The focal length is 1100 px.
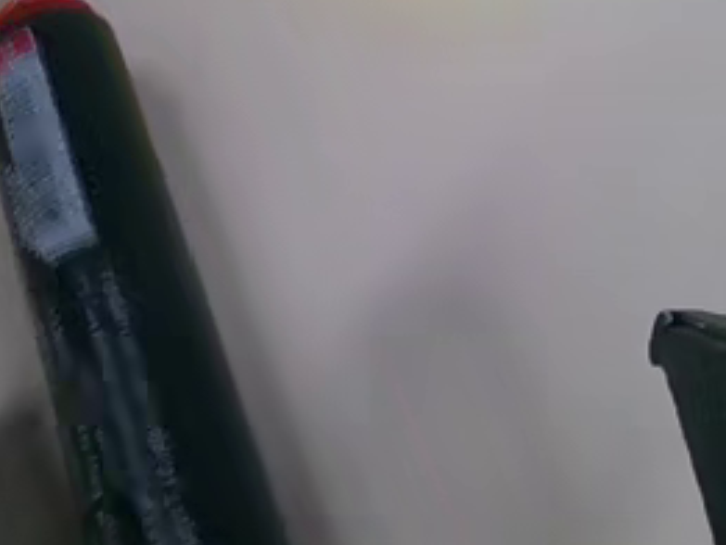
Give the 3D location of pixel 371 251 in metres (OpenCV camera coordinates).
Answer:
(0.001, -0.002, 0.129)

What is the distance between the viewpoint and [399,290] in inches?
4.98

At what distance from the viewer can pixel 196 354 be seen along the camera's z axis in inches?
4.31

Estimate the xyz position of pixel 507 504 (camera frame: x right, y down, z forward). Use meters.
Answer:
(0.014, 0.024, 0.114)

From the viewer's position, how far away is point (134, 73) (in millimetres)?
139

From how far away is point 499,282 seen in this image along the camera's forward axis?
5.09 inches

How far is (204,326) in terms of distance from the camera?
4.47 inches

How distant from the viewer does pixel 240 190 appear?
13.1 cm

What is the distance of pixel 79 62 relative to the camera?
0.126 m

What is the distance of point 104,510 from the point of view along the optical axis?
0.328ft

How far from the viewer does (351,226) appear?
0.428 ft

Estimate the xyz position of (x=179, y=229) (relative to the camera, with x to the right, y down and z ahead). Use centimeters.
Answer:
(-2.1, -0.5, 12.2)
